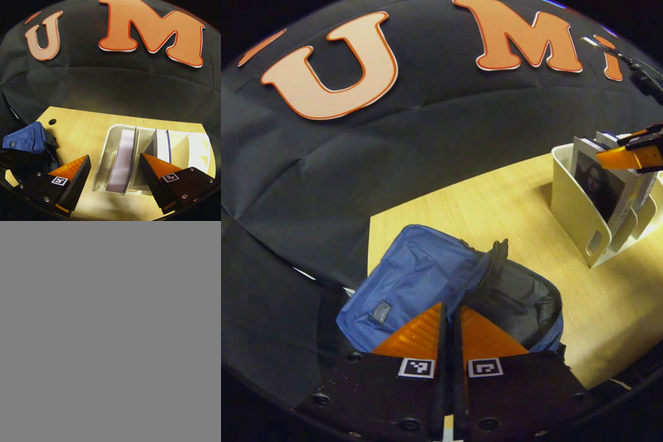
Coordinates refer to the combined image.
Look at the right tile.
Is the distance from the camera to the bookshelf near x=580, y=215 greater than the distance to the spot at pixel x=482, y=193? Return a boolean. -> False
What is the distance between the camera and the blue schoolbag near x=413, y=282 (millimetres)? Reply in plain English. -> The distance between the lens and the blue schoolbag near x=413, y=282 is 363 mm.
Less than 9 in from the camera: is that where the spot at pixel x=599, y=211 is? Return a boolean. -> False
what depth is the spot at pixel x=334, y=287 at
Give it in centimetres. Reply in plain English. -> The depth of the spot at pixel x=334, y=287 is 63.0 cm.
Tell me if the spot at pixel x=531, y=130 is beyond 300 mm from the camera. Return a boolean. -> True
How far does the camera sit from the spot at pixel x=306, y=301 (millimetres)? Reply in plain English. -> The spot at pixel x=306, y=301 is at a depth of 471 mm.
